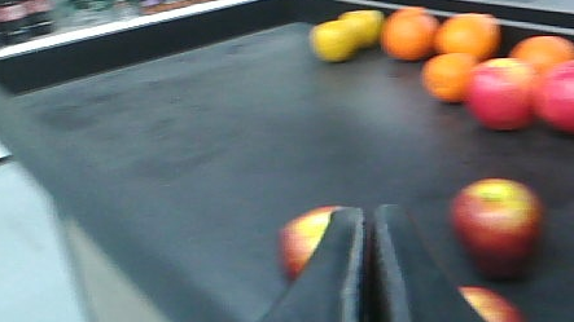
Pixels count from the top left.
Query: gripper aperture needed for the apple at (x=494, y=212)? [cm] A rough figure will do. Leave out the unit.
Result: 7
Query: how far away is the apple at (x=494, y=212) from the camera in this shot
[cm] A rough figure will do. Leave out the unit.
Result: 52
